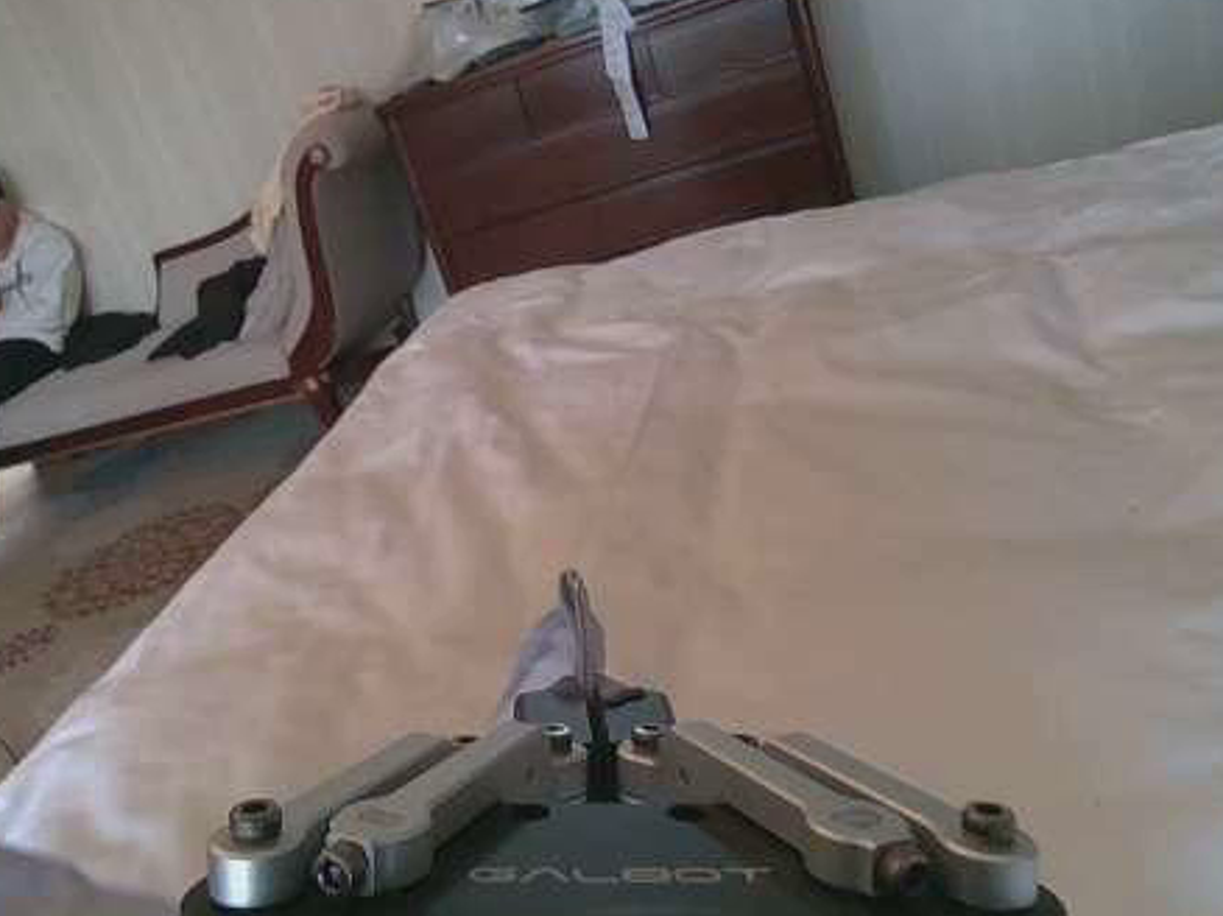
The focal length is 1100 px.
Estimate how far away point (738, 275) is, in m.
1.304
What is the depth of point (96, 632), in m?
2.629
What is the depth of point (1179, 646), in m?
0.502
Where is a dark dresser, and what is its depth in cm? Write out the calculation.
Location: (526, 168)
Opposite edges: (413, 186), (827, 82)
Apparent span = √((827 − 413)² + (186 − 82)²) = 427 px
Real span ≈ 114.8 cm
Depth = focal length × real span ÷ apparent span = 1100 × 114.8 ÷ 427 = 295.7 cm
